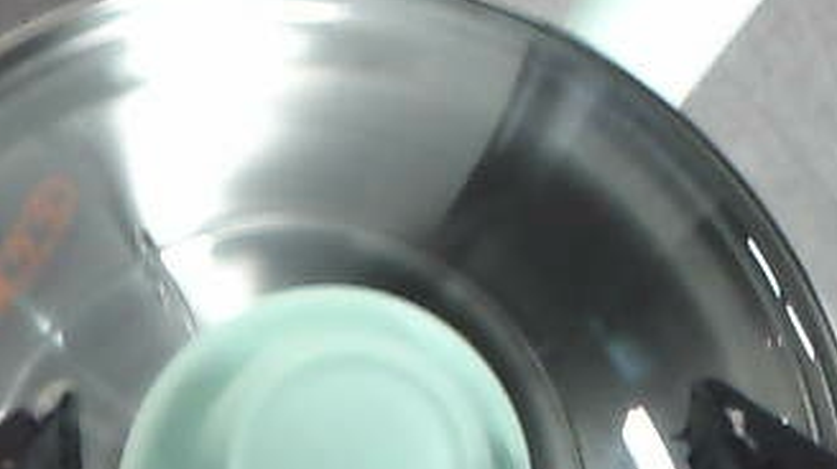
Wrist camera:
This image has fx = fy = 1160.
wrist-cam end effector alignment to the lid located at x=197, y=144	left: 30 millimeters, then up: 8 millimeters
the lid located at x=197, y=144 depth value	181 millimeters
